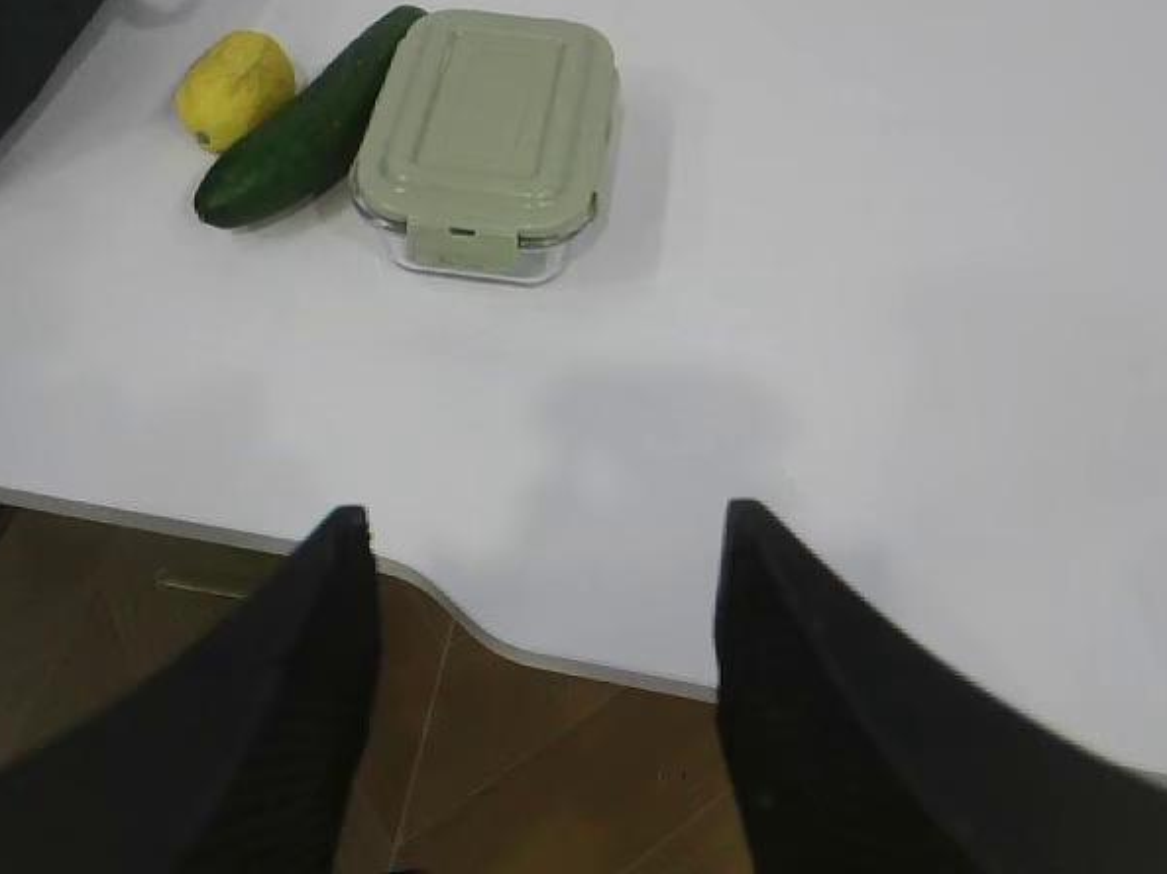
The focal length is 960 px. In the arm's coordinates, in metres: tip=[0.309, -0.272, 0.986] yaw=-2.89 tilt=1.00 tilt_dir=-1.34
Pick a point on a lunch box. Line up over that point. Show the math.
Lunch box: at (488, 136)
Where the gripper would land: (511, 827)
Gap right in the image ≈ -0.011 m
Gap up in the image ≈ 0.263 m
Image right, in the arm's axes = (cos(yaw), sin(yaw)) = (cos(-2.89), sin(-2.89)) = (-0.969, -0.249)
Image up, in the arm's axes = (-sin(yaw), cos(yaw)) = (0.249, -0.969)
Move = gap right * image right + gap up * image up = -0.011 * (-0.969, -0.249) + 0.263 * (0.249, -0.969) = (0.076, -0.252) m
Target = tip + move = (0.309, -0.272) + (0.076, -0.252) = (0.385, -0.524) m
Distance to move = sqrt(0.076^2 + (-0.252)^2) = 0.263 m
Lined up before moving (within 0.02 m)? 0.263 >= 0.02, so no
